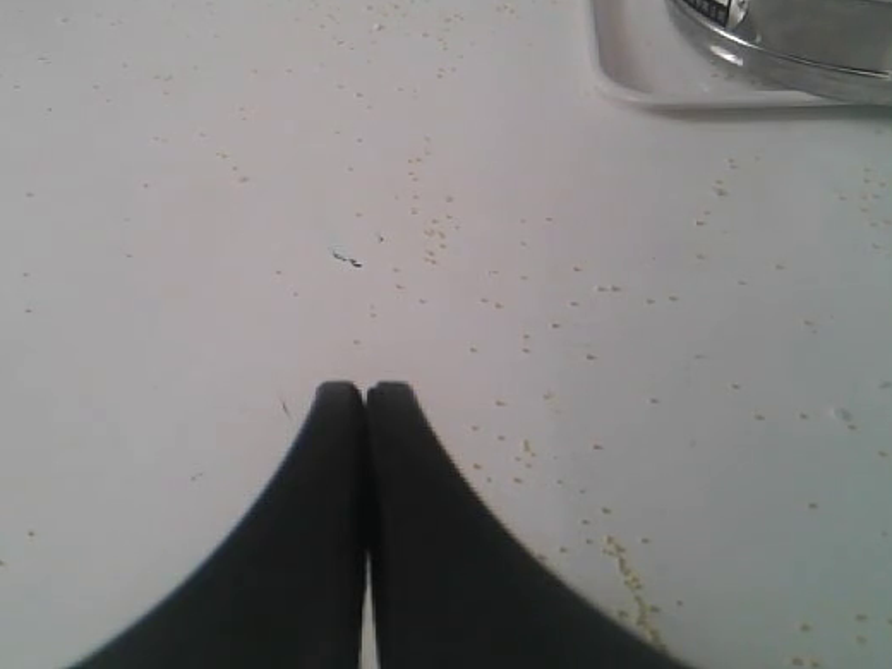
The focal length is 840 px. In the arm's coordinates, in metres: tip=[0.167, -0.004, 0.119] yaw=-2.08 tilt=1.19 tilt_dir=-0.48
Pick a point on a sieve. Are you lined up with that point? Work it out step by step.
Sieve: at (783, 9)
Spot straight below the gripper: below the image
Offset right in the image ≈ 0.165 m
Offset up in the image ≈ 0.241 m
Image right, in the arm's axes = (cos(yaw), sin(yaw)) = (cos(-2.08), sin(-2.08)) = (-0.487, -0.873)
Image up, in the arm's axes = (-sin(yaw), cos(yaw)) = (0.873, -0.487)
Move = offset right × image right + offset up × image up = 0.165 × (-0.487, -0.873) + 0.241 × (0.873, -0.487) = (0.130, -0.261) m
Goal = tip + move = (0.167, -0.004) + (0.130, -0.261) = (0.297, -0.265) m
Length of the move = √(0.130² + (-0.261)²) = 0.292 m
Lined up (within 0.02 m)? 0.292 ≥ 0.02, so no
